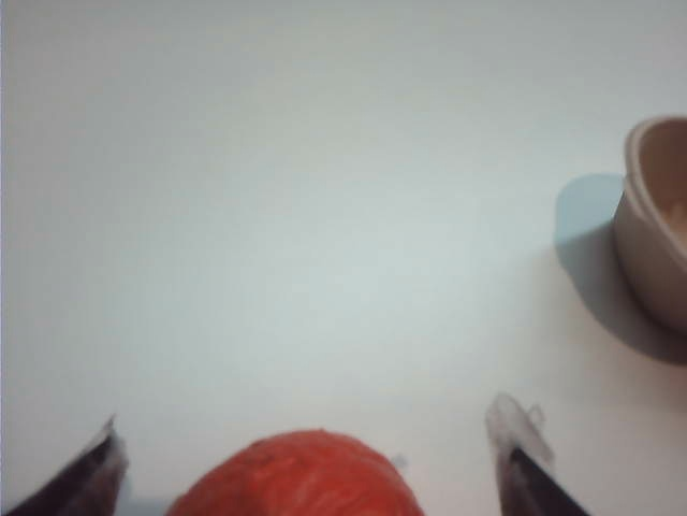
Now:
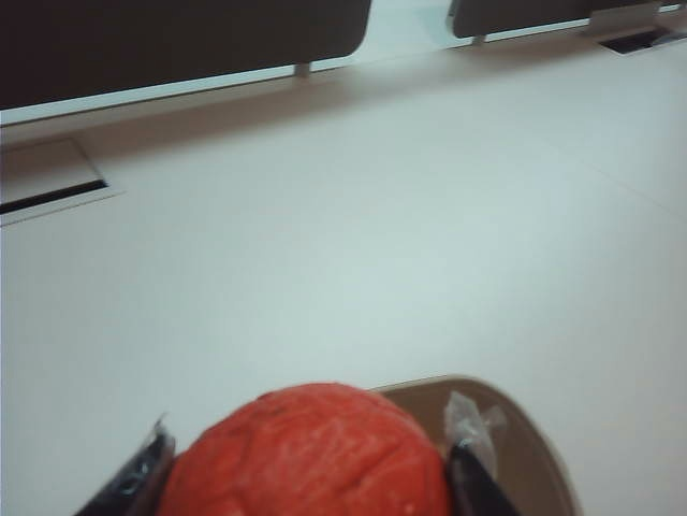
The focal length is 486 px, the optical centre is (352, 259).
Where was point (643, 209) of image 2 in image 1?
out of view
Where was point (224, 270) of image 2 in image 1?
[554, 41]
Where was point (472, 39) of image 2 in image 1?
out of view
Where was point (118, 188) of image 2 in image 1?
out of view
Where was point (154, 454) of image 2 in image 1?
on the gripper
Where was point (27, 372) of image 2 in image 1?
[388, 83]
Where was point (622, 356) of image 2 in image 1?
out of view
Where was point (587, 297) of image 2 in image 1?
out of view
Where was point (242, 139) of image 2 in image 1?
out of view
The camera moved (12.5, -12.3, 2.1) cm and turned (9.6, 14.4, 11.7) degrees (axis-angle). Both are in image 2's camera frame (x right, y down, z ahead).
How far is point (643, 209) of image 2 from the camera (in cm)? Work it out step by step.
Match in image 1: out of view, so can't triangulate
Depth by eye ≈ 56.0 cm
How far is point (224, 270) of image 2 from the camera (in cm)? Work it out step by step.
Match in image 1: (554, 41)
Lens distortion: small
Without the rotation = (554, 41) rotated by (-9.6, -14.4, -11.7) degrees = (381, 122)
Disparity in x = 381 − 224 = 157 px
Pixels from centre = 381 − 352 = 29 px
Depth = (focal length × move right − pixels from centre × move ahead) ÷ disparity = (486 × 12.5 − 29 × 2.1) ÷ 157 = (6075 − 60.9) ÷ 157 = 6014.1 ÷ 157 = 38.3 cm
